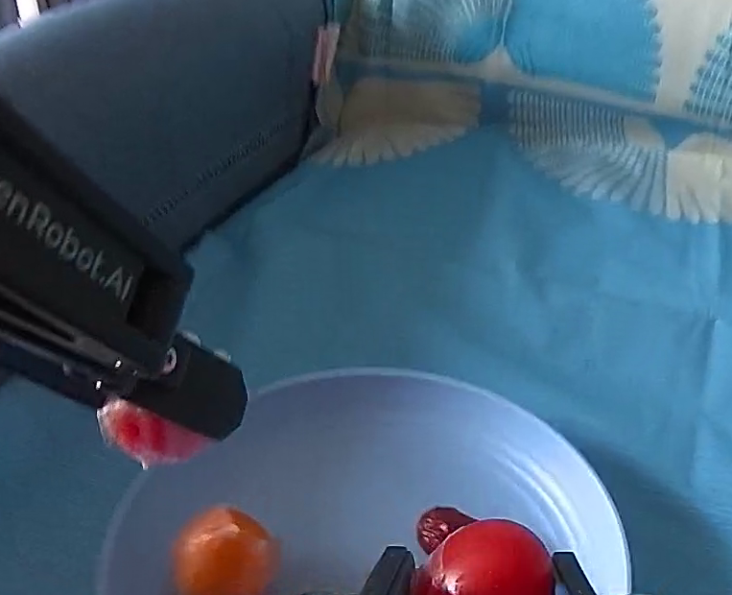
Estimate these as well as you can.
Q1. What's the camera depth reading for the spot at (252, 320), in cm? Round it.
A1. ~41 centimeters

Q2. Give an estimate of the distance between the spot at (40, 567) and the spot at (180, 557). (in cm) Round it.
A2. ~8 centimeters

Q3. Need depth of the spot at (524, 361) from the camera. (in cm) Round it.
A3. ~36 centimeters

Q4. Compare the depth of the spot at (344, 243) and the spot at (180, 557). Which is farther?
A4. The spot at (344, 243)

Q5. Work out how far the spot at (211, 69) is from the camera's viewpoint. (in cm) Round it.
A5. ~51 centimeters

Q6. depth from camera for the spot at (466, 529)
(in cm) Round it.
A6. ~13 centimeters

Q7. i need the depth for the spot at (40, 567)
(in cm) Round it.
A7. ~27 centimeters

